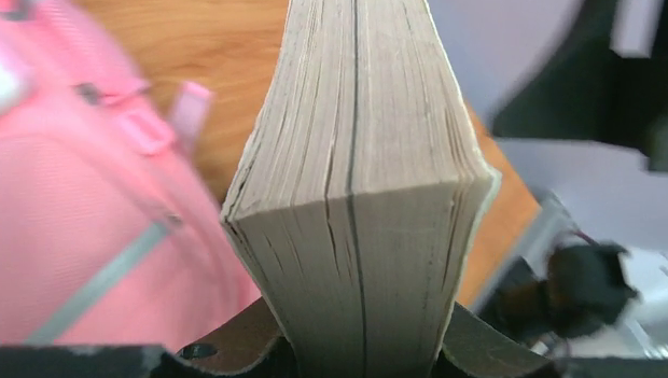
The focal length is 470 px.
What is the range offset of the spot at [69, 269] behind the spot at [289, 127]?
About 154 millimeters

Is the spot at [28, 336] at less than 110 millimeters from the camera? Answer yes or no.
No

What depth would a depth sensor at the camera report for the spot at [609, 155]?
About 693 millimeters

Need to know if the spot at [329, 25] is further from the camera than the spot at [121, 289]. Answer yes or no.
No

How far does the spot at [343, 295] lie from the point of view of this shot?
About 72 millimeters

